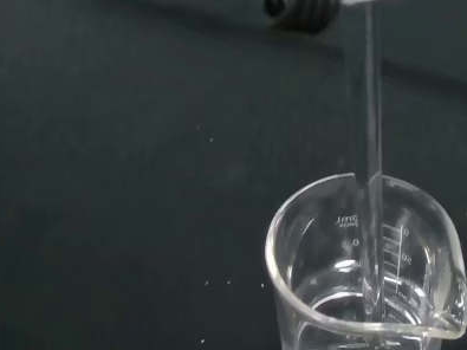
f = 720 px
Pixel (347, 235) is 6.4 centimeters above the work surface.
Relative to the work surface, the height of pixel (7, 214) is 0.0 centimeters.
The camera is 31.0 centimeters above the work surface.
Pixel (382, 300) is 2.4 centimeters above the work surface.
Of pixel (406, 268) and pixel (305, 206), pixel (406, 268) is lower.
